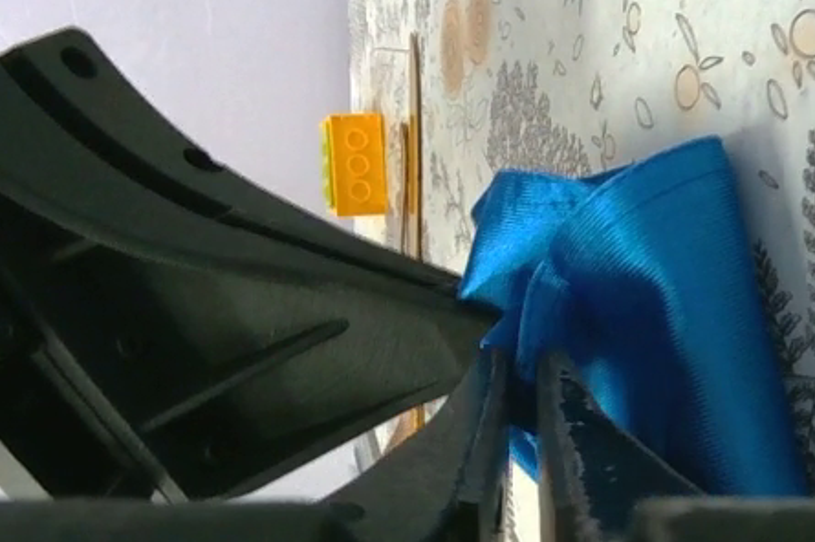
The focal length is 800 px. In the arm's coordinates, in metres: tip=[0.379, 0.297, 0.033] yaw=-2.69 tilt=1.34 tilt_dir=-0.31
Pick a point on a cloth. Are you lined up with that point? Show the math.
Cloth: at (608, 264)
Where the gripper would land if lowered straight down: (660, 350)
Error right in the picture ≈ 0.018 m (measured in the arm's xy plane; from this camera angle, the point appears left of the landing spot)
Error up in the picture ≈ 0.020 m
Picture right, in the arm's axes = (cos(yaw), sin(yaw)) = (cos(-2.69), sin(-2.69)) = (-0.900, -0.436)
Picture up, in the arm's axes = (-sin(yaw), cos(yaw)) = (0.436, -0.900)
Move = error right × picture right + error up × picture up = 0.018 × (-0.900, -0.436) + 0.020 × (0.436, -0.900) = (-0.007, -0.026) m
New position = tip + move = (0.379, 0.297) + (-0.007, -0.026) = (0.372, 0.271) m
Distance to move = √((-0.007)² + (-0.026)²) = 0.027 m
Lined up (within 0.02 m)? 0.027 ≥ 0.02, so no
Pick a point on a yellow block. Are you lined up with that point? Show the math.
Yellow block: at (350, 132)
Where the gripper would land if lowered straight down: (660, 350)
Error right in the picture ≈ -0.373 m
Error up in the picture ≈ 0.054 m
Picture right, in the arm's axes = (cos(yaw), sin(yaw)) = (cos(-2.69), sin(-2.69)) = (-0.900, -0.436)
Picture up, in the arm's axes = (-sin(yaw), cos(yaw)) = (0.436, -0.900)
Move = error right × picture right + error up × picture up = -0.373 × (-0.900, -0.436) + 0.054 × (0.436, -0.900) = (0.359, 0.114) m
New position = tip + move = (0.379, 0.297) + (0.359, 0.114) = (0.738, 0.411) m
Distance to move = √(0.359² + 0.114²) = 0.377 m
Lined up (within 0.02 m)? 0.377 ≥ 0.02, so no
